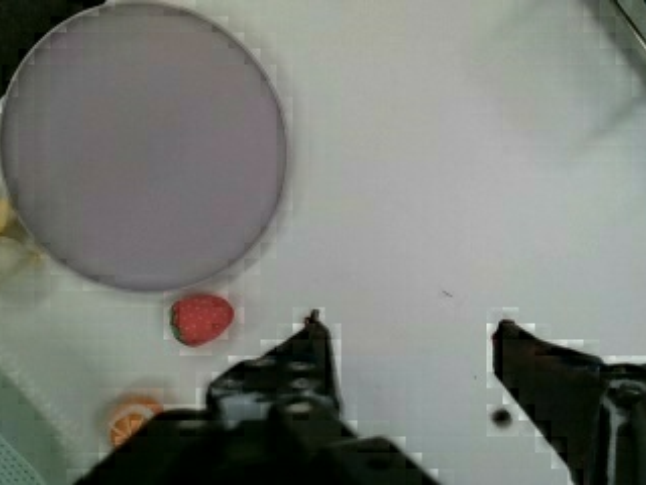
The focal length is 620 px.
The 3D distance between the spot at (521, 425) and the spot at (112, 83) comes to 42.4cm.
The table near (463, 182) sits 51.6cm from the camera.
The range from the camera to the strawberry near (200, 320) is 48.5cm.
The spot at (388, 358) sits 50.2cm from the camera.
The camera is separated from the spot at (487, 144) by 52.0cm.
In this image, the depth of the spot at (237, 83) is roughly 49.7cm.
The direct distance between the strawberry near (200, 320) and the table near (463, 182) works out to 24.0cm.
